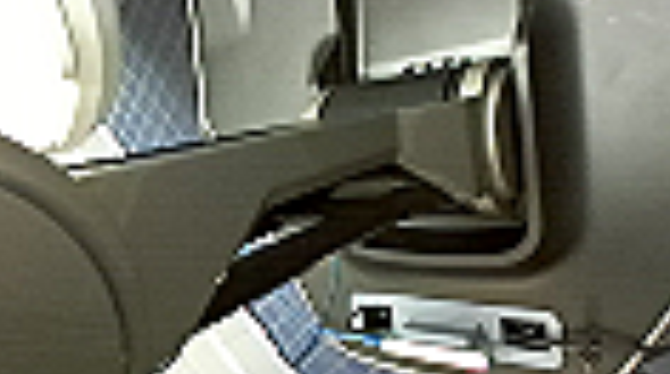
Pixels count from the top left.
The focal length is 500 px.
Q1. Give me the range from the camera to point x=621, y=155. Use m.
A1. 0.367

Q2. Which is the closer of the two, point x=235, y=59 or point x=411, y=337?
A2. point x=411, y=337

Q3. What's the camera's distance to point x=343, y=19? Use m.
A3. 0.521

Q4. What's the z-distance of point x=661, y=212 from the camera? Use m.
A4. 0.356

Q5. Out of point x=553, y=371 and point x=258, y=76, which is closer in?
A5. point x=553, y=371

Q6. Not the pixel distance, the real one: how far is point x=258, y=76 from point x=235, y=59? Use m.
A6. 0.043

